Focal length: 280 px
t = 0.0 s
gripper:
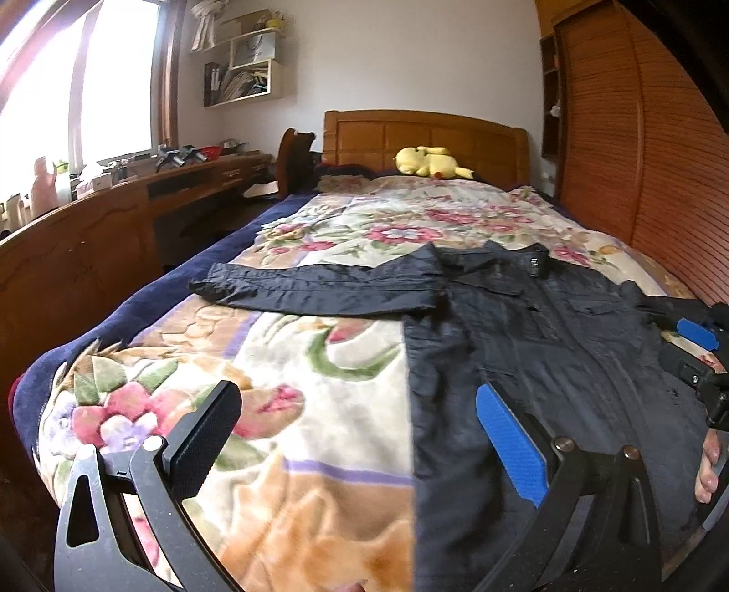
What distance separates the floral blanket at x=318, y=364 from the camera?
30.0 cm
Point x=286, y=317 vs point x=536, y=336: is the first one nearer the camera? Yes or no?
no
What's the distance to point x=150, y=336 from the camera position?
31.8 cm
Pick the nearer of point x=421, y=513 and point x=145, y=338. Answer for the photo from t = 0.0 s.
point x=421, y=513
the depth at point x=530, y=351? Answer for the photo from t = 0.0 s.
28.6 cm
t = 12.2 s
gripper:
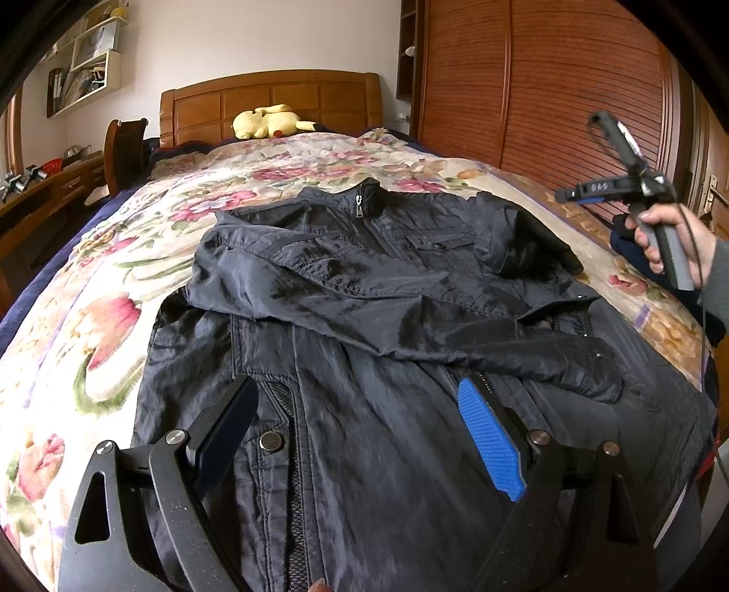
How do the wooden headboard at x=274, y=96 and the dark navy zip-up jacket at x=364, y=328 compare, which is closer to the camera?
the dark navy zip-up jacket
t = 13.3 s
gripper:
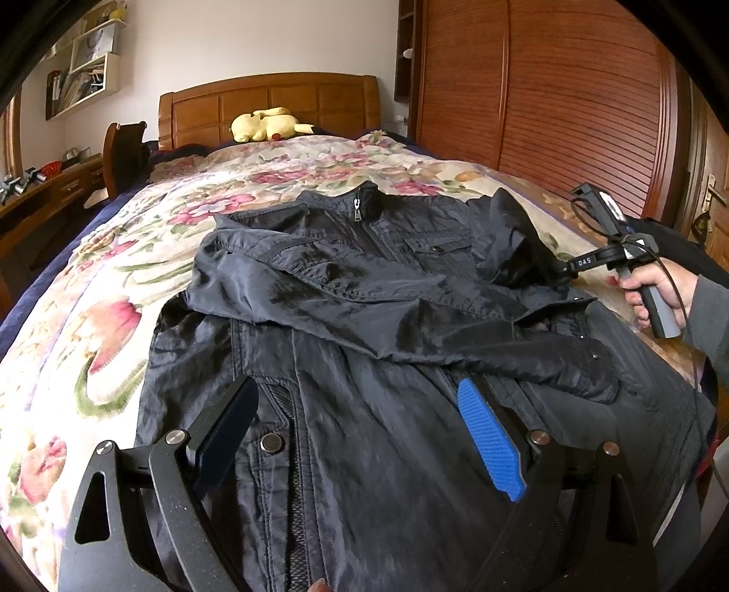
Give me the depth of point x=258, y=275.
26.5 cm
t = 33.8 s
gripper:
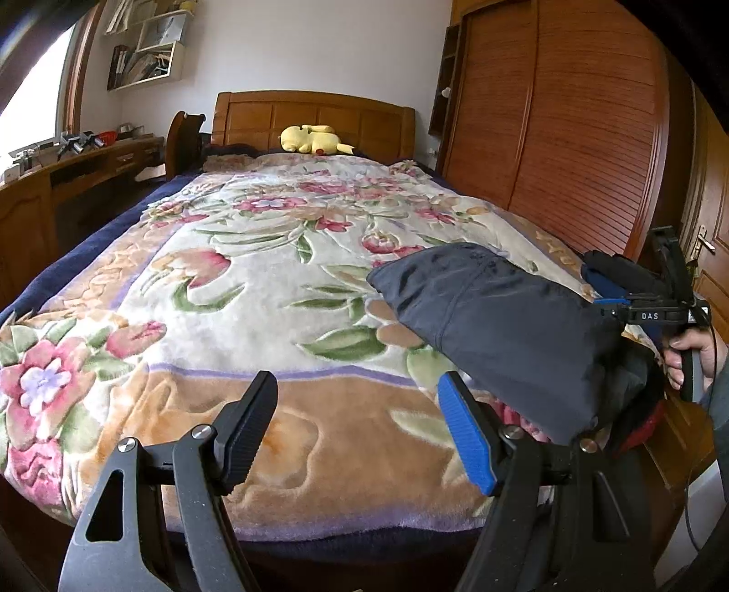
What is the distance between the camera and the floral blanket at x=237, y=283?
37.4 cm
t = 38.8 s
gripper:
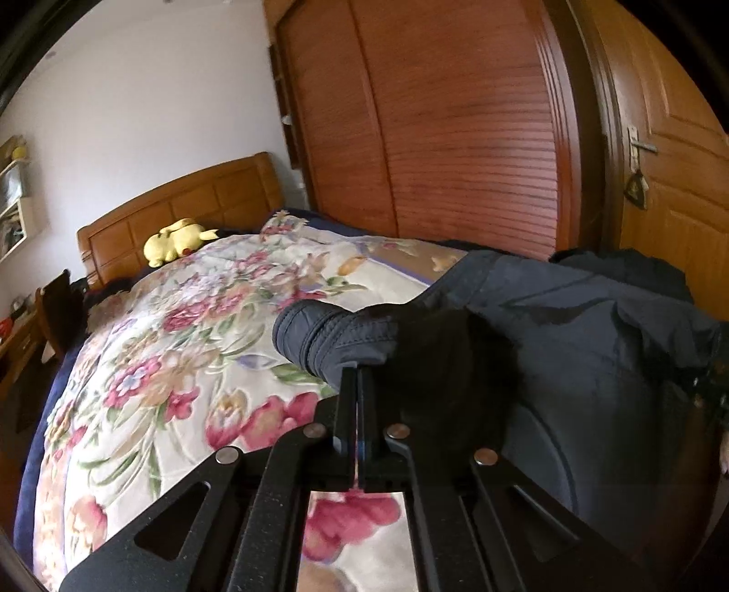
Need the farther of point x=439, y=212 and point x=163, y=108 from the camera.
point x=163, y=108
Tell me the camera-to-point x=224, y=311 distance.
74.6 cm
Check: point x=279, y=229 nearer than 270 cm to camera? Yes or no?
yes
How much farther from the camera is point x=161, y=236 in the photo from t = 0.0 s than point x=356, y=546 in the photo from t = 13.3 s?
87.3 cm
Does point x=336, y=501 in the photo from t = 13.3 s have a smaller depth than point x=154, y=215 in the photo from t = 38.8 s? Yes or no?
yes
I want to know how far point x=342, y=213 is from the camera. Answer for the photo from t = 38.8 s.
136.4 cm
